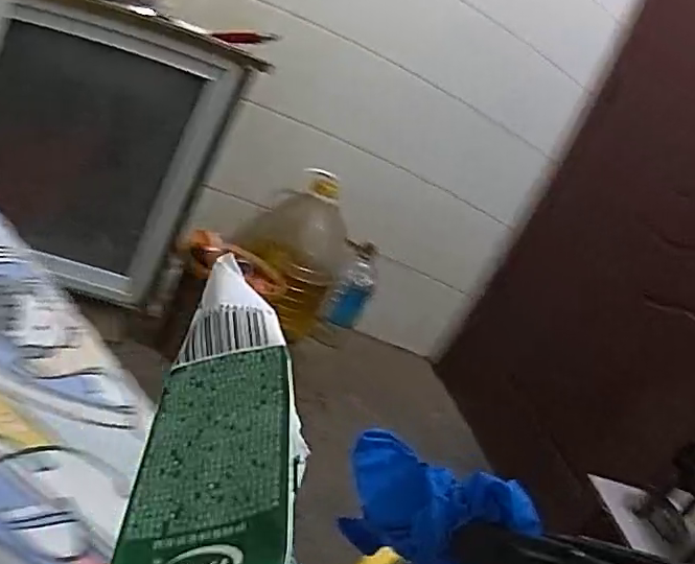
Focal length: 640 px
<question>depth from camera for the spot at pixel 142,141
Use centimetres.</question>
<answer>Around 126.7 centimetres</answer>
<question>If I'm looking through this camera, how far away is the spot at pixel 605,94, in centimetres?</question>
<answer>Around 203.4 centimetres</answer>
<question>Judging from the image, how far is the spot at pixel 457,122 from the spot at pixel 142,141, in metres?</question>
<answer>Around 1.118 metres</answer>
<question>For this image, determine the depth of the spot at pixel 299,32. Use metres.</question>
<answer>Around 1.779 metres</answer>
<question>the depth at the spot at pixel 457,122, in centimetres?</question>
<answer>Around 204.2 centimetres</answer>
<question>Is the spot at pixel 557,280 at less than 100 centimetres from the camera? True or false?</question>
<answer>False</answer>
